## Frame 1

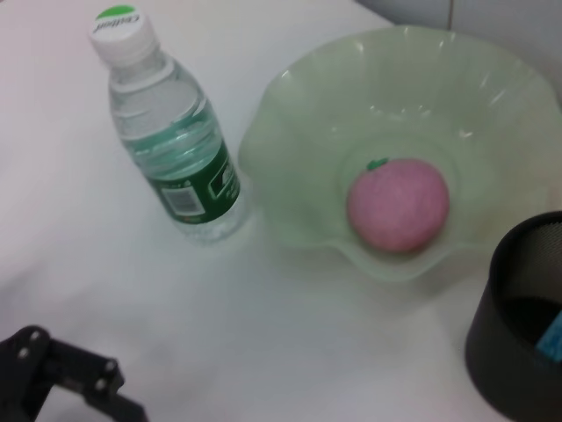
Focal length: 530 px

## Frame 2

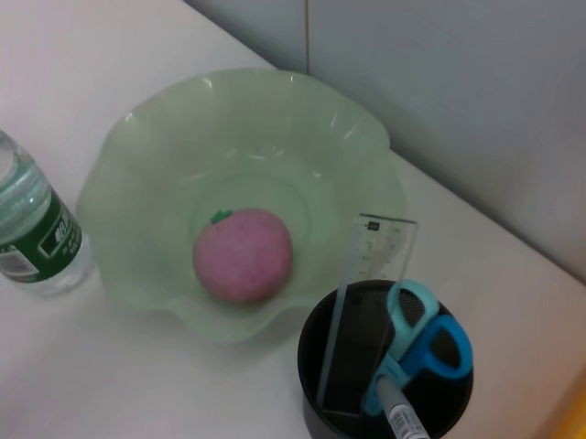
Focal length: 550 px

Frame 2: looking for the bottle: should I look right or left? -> left
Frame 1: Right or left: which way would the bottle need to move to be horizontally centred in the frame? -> right
